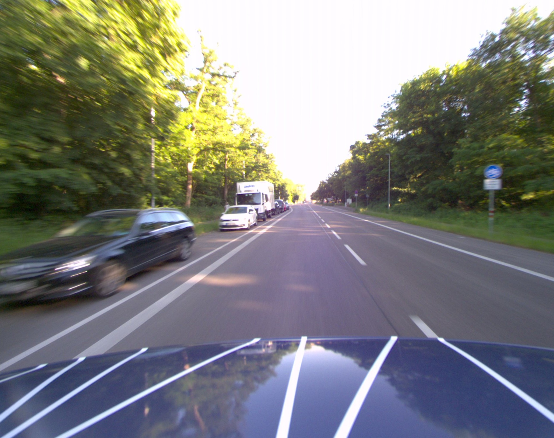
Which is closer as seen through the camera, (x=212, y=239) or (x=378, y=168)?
(x=212, y=239)

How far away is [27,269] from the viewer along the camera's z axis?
4.38 meters

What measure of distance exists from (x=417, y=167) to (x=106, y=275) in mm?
33177

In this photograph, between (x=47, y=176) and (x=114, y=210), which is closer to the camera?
(x=47, y=176)

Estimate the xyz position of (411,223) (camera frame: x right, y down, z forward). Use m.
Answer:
(9.95, 0.36, 18.72)

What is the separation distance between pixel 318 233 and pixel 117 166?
989 centimetres

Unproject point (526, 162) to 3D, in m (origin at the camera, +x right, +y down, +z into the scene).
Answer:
(16.32, -3.68, 15.53)

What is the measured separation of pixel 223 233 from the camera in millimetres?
15523

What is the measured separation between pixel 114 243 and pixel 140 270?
2.32ft

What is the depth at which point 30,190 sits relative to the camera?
1067 centimetres

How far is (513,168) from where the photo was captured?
16.2 metres

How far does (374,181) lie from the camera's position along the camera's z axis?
47.2 m

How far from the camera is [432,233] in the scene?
13.7m

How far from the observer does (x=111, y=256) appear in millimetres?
5114

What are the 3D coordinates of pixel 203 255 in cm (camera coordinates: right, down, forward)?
(-232, 116, 908)

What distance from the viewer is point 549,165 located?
49.2 ft

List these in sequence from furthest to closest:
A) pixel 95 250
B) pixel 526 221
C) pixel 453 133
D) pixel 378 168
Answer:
pixel 378 168 → pixel 453 133 → pixel 526 221 → pixel 95 250

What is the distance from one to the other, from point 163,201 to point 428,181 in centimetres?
2597

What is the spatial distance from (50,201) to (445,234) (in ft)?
57.8

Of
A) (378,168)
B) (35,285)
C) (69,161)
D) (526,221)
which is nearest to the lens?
(35,285)

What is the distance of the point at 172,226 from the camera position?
743cm

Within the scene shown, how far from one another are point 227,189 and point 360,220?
2287 centimetres

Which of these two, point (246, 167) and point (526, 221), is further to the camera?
point (246, 167)
